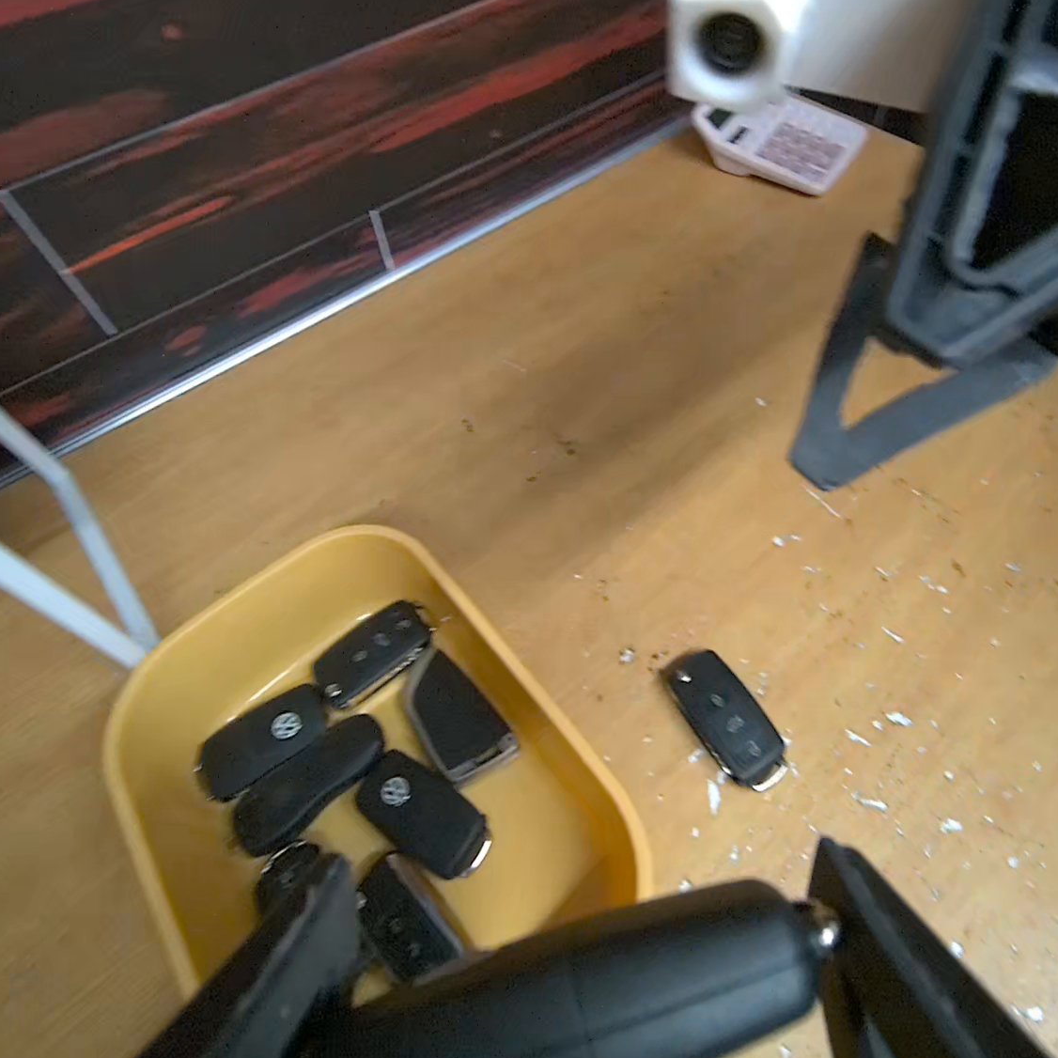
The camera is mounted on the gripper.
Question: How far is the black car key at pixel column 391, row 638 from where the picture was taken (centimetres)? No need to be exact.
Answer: It's roughly 35 cm from the lens.

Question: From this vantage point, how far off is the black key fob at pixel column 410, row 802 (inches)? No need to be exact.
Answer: Its depth is about 12 in.

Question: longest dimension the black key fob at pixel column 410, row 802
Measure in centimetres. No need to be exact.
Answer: About 7 cm, I think.

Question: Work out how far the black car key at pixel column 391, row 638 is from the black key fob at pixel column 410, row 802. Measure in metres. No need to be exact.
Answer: I get 0.08 m.

